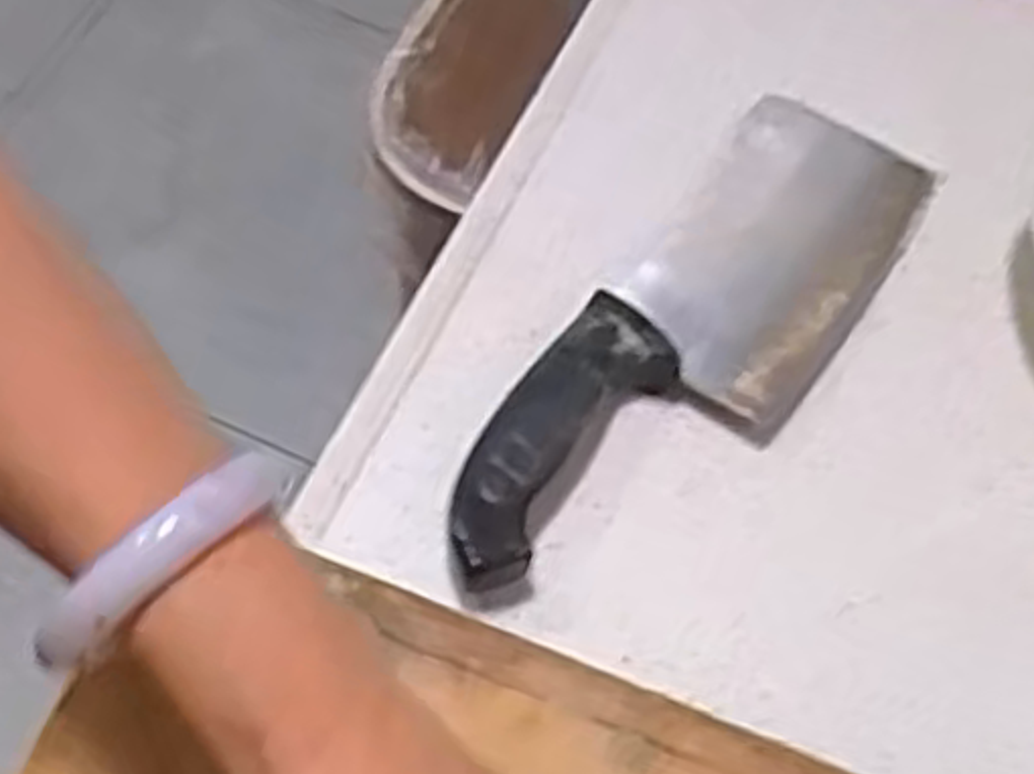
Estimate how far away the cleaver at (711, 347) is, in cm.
49.6
